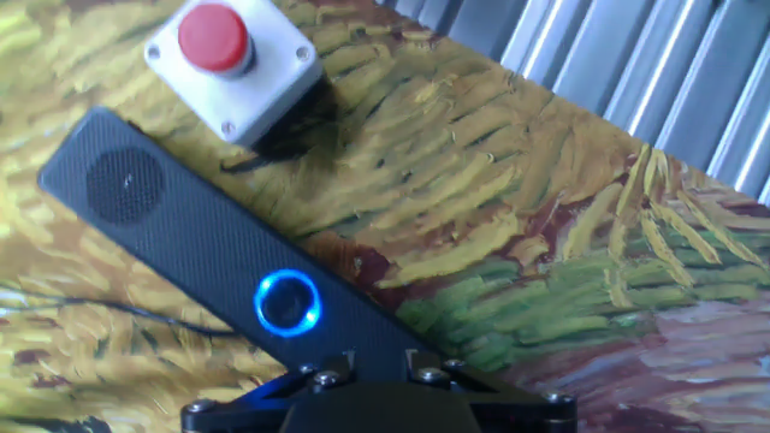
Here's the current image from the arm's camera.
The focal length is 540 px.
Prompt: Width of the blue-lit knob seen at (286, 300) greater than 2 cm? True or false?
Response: True.

